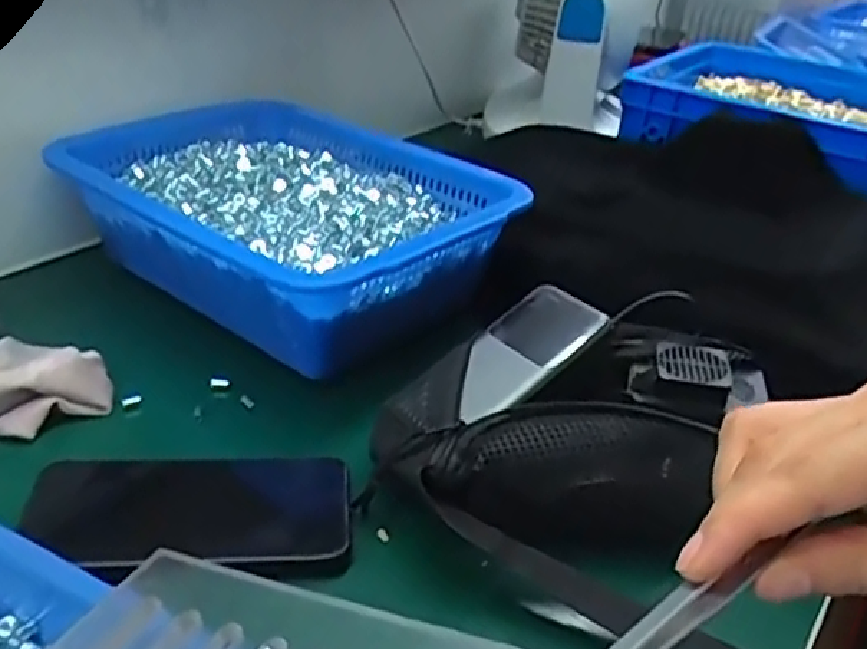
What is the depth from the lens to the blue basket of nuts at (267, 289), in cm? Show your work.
Edges: (42, 151), (467, 293)
Actual size across the line of sight ≈ 33.7 cm
Size in pixels = √((467 − 42)² + (293 − 151)²) = 448 px
Focal length ≈ 830 px
Depth = focal length × actual size ÷ size in pixels = 830 × 33.7 ÷ 448 = 62.4 cm
